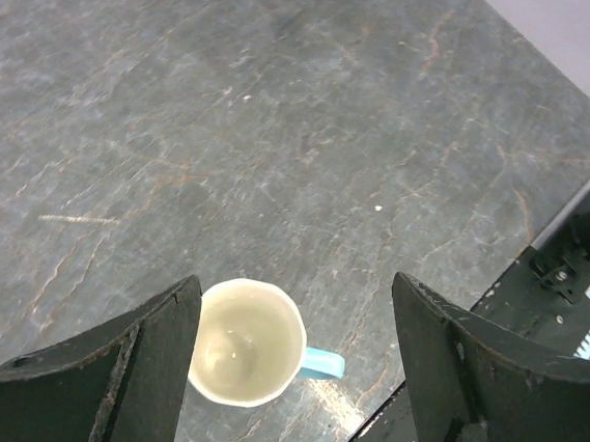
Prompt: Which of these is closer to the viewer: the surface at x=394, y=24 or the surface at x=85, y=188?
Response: the surface at x=85, y=188

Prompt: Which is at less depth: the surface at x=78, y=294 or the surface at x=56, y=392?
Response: the surface at x=56, y=392

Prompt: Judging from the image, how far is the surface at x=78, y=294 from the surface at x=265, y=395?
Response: around 0.21 m

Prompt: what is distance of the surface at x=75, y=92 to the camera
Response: around 0.44 m

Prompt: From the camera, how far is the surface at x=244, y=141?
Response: around 0.46 m

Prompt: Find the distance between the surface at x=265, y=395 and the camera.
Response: around 0.25 m

